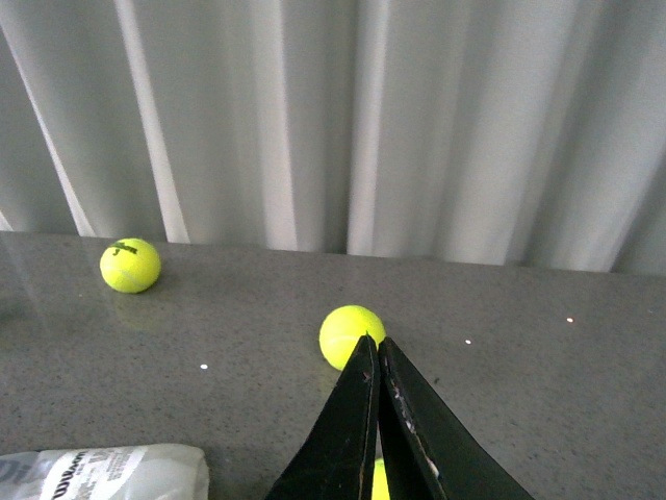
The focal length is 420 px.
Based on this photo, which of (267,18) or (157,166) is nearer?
(267,18)

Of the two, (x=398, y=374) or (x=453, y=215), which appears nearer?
(x=398, y=374)

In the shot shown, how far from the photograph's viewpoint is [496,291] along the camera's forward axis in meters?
0.568

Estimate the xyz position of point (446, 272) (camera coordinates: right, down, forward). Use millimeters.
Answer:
(166, 25, 606)

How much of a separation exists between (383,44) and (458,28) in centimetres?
9.6

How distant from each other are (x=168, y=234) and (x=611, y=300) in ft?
2.135

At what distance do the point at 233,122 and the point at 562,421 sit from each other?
521 millimetres

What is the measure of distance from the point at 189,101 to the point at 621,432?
60.1 cm

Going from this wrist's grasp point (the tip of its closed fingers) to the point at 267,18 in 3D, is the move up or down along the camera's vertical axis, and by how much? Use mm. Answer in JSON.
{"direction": "up", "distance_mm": 285}

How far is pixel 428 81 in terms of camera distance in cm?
50.3

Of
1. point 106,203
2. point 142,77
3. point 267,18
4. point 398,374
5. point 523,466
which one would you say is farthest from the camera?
point 106,203

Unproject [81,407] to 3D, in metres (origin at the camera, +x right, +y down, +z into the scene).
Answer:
(-0.239, 0.145, 0.390)

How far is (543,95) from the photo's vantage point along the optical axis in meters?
0.477

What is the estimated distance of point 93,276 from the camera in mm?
571

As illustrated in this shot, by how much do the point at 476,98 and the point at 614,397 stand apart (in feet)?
1.209

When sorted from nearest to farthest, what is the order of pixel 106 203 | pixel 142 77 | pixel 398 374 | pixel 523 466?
pixel 398 374 < pixel 523 466 < pixel 142 77 < pixel 106 203

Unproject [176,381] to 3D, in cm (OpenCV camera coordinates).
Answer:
(-15.9, 12.8, 41.8)

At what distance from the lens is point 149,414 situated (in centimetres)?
38.5

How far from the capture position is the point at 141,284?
525 millimetres

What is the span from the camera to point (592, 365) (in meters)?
0.453

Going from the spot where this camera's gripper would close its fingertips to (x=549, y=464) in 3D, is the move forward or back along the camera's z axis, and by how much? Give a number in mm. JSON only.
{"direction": "forward", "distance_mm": 252}

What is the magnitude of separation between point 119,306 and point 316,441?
1.725 ft

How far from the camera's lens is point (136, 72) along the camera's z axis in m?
0.496

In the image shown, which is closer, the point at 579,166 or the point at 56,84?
the point at 56,84

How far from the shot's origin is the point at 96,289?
54.8 cm

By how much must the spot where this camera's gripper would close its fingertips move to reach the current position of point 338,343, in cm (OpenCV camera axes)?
(-0.3, 6.3, 30.3)

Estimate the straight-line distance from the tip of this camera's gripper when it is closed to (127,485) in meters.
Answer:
0.254
